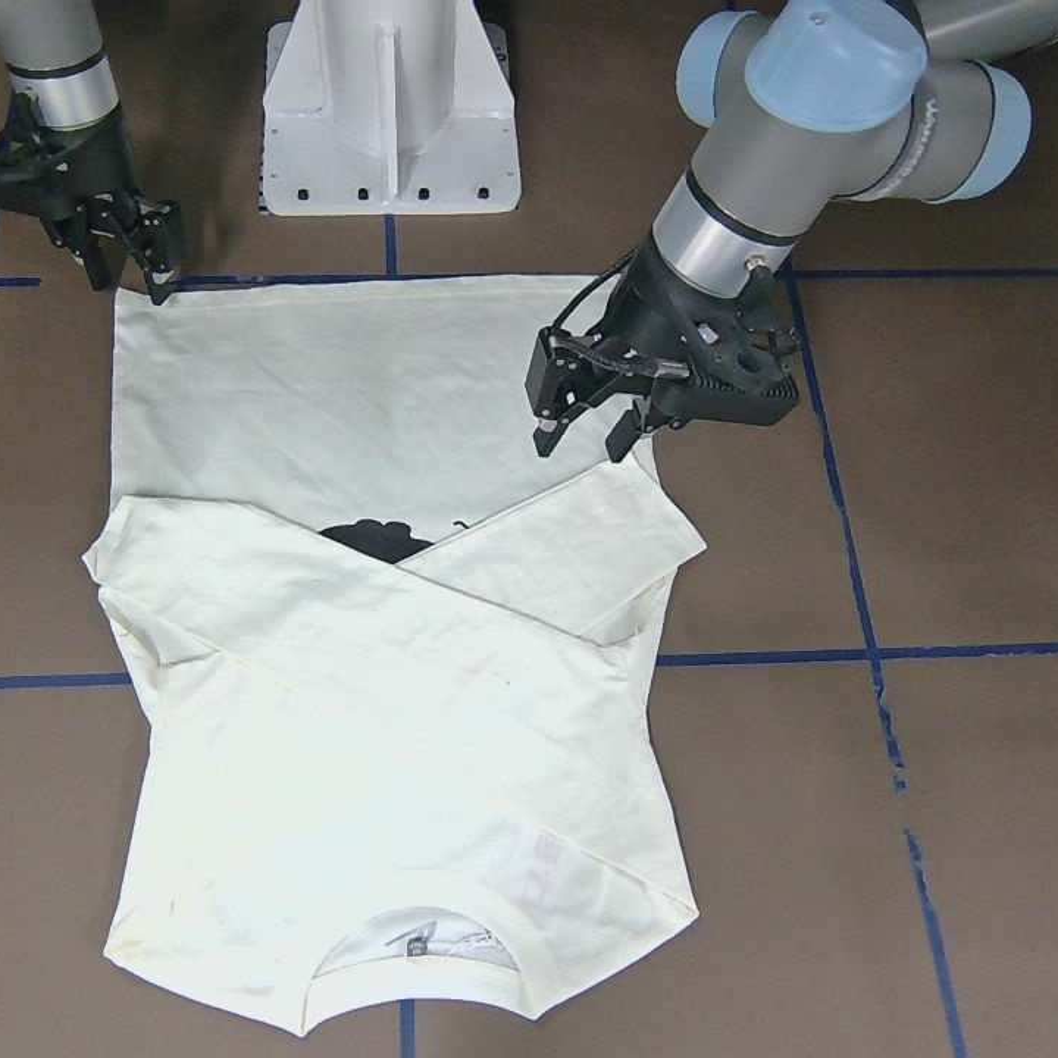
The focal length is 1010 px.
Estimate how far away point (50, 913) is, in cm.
74.8
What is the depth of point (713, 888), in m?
0.78
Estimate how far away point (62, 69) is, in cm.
75.6
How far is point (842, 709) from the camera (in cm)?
84.0
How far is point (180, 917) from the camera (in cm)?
74.5
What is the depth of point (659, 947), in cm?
75.1
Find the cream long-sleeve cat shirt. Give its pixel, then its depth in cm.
(387, 701), 81.6 cm
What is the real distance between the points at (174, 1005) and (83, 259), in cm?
65.1
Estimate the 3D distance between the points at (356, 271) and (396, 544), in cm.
30.3
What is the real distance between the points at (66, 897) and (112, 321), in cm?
51.9
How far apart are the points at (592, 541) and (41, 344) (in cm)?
54.6
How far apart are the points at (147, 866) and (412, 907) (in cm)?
19.8
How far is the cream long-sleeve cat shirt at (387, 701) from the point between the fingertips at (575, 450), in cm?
25.5
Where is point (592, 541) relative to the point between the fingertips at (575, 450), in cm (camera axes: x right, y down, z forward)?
3.1, 6.7, 14.9
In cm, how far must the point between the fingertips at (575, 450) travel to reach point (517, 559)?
16.6
